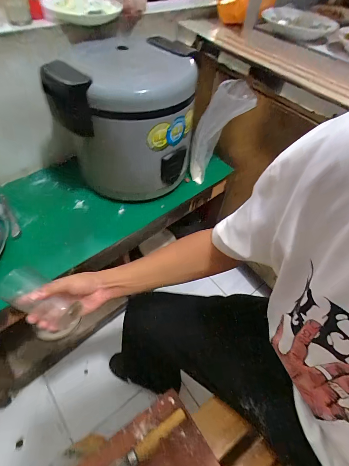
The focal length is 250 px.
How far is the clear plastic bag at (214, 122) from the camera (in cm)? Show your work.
Opposite edges: (248, 85), (189, 170)
True size: about 33.6 cm
Size in the image = sqrt((248 - 189)^2 + (170 - 85)^2) = 103 px
Distance from the camera = focal length * true size / size in the image = 250 * 33.6 / 103 = 81.6 cm
